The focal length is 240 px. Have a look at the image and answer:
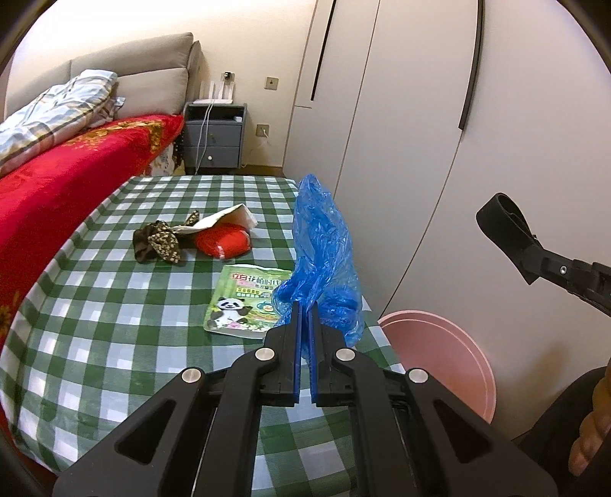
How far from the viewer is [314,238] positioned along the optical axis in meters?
0.13

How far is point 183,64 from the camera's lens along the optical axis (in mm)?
869

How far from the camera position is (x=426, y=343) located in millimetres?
363

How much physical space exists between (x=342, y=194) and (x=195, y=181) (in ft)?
1.58

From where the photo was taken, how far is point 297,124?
4.222 feet

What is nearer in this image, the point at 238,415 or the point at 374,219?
the point at 238,415

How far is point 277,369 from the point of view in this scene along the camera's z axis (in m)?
0.07

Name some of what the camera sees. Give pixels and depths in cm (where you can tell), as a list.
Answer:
- crumpled blue plastic bag [325,256]: 13.1 cm
- red blanket [57,184]
- green panda snack packet [248,302]: 26.3 cm
- red pouch [223,243]: 32.0 cm
- dark patterned scrap [160,243]: 28.8 cm
- grey nightstand [214,142]: 109.1 cm

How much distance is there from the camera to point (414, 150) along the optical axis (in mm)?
451

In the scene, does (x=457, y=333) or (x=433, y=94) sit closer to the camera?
(x=457, y=333)

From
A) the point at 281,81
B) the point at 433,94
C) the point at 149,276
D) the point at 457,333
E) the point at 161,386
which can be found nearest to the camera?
the point at 161,386

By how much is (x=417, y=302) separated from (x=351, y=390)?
465mm

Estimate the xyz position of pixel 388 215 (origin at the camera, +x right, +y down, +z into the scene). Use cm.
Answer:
(20.8, -8.5, 55.8)

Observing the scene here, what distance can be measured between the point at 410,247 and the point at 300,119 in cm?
109.8

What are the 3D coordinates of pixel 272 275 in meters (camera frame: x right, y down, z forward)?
(-0.046, 0.035, 0.318)

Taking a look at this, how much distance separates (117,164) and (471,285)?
2.713 ft

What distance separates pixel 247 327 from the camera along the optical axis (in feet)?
0.73

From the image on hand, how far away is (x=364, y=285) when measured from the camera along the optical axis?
0.67 m
